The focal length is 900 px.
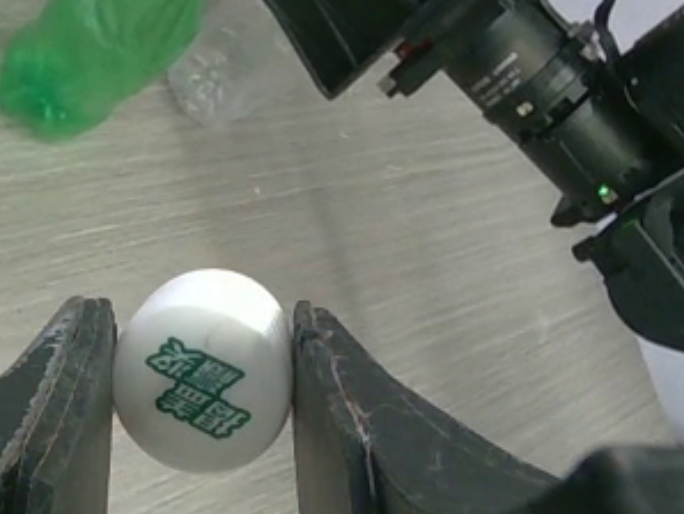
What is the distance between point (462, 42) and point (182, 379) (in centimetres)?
30.5

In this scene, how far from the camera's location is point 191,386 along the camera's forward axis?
13.7 centimetres

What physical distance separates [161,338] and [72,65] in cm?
29.1

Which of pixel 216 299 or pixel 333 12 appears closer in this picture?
pixel 216 299

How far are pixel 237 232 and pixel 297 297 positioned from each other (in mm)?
55

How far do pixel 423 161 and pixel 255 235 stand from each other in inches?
7.16

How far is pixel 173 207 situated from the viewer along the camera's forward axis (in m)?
0.500

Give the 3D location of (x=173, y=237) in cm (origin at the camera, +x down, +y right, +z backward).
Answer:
(-1.1, -9.4, -49.5)

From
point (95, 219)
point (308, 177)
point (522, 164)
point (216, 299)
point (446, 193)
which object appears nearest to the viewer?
point (216, 299)

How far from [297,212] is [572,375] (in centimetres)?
28.4

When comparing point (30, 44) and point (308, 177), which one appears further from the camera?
point (308, 177)

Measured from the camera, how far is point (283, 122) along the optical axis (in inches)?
22.88

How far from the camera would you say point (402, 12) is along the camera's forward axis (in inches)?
15.74

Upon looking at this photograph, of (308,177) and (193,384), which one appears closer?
(193,384)

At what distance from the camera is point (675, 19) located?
15.42 inches

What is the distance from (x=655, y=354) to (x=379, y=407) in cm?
78.2

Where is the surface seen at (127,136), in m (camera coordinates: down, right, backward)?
(-0.067, -0.120, -0.491)

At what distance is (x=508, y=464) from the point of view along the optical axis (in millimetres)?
86

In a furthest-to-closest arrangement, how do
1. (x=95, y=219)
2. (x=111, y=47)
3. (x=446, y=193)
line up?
1. (x=446, y=193)
2. (x=95, y=219)
3. (x=111, y=47)

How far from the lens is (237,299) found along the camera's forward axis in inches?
5.39

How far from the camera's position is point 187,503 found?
457 mm

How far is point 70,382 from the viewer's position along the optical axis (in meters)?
0.106

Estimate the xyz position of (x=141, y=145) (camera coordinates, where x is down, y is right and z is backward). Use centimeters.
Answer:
(-6.3, -11.3, -49.6)
